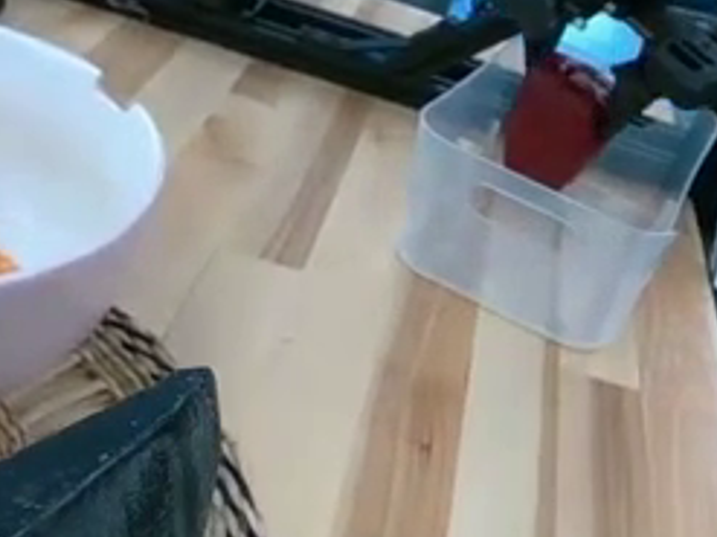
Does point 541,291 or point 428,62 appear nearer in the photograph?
point 541,291

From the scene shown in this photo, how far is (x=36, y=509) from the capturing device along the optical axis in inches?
2.92

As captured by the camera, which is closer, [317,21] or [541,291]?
[541,291]

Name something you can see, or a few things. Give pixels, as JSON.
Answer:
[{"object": "clear plastic tub", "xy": [564, 204]}]

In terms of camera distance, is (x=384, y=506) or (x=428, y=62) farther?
(x=428, y=62)

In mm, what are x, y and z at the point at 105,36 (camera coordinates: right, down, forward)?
(-163, -152, 632)

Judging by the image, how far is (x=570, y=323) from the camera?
1.555 ft

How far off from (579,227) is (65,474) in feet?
1.265

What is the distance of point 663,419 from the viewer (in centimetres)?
45.3

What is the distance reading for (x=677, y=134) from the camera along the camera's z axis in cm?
59.0

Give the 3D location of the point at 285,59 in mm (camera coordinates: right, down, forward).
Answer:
(-48, -145, 657)

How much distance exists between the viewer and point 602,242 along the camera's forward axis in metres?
0.441

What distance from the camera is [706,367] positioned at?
496 millimetres

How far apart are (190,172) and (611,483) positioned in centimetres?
27.7

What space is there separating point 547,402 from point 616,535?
0.078 meters

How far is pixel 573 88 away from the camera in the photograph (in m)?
0.546

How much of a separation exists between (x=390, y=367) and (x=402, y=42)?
308mm

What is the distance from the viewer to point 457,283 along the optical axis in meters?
0.493
